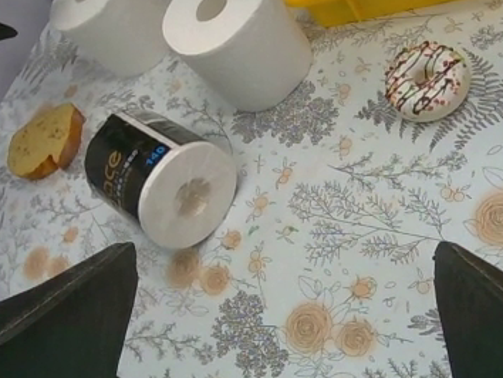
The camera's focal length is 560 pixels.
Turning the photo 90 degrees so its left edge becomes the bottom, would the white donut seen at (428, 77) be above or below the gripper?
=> Above.
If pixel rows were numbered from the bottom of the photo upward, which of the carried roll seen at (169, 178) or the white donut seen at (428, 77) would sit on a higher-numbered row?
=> The white donut.
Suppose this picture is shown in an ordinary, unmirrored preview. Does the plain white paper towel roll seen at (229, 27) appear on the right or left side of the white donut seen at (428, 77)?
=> Left.
